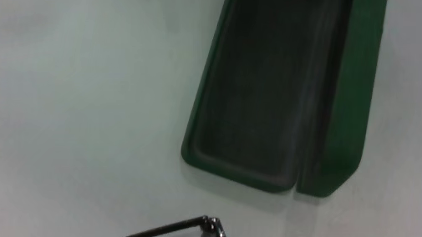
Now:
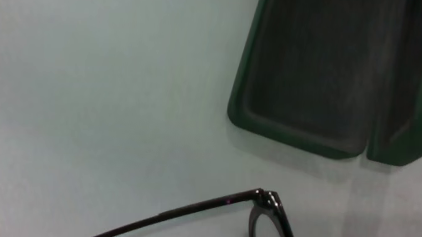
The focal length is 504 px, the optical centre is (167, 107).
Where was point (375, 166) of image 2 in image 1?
[304, 198]
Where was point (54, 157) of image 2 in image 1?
[31, 192]
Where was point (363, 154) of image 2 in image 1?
[294, 188]
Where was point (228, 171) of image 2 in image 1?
[182, 204]
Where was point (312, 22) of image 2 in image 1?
[251, 77]
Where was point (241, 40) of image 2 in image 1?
[192, 92]
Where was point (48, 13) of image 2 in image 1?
[27, 68]
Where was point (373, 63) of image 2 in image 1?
[301, 112]
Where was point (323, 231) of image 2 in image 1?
out of view
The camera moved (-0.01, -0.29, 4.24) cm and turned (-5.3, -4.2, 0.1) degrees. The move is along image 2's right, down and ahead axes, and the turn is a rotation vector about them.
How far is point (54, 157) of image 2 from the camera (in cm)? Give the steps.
Match in image 1: (31, 192)
Lens distortion: small
Without the rotation = (31, 192) rotated by (5.3, 4.2, -0.1) degrees = (71, 144)
Disparity in x = 71 − 54 = 17 px
Pixels from centre = 71 − 167 = -96 px
Depth = (focal length × move right − pixels from centre × move ahead) / disparity = (504 × (-0.01) − (-96) × 4.24) / 17 = (-5.04 − (-407.04)) / 17 = 402 / 17 = 23.6 cm
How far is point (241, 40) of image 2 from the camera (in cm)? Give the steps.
Match in image 1: (192, 92)
Lens distortion: small
Without the rotation = (192, 92) rotated by (5.3, 4.2, -0.1) degrees = (230, 45)
Disparity in x = 230 − 241 = -11 px
Pixels from centre = 230 − 167 = 63 px
Depth = (focal length × move right − pixels from centre × move ahead) / disparity = (504 × (-0.01) − 63 × 4.24) / (-11) = (-5.04 − 267.12) / (-11) = -272.16 / (-11) = 24.7 cm
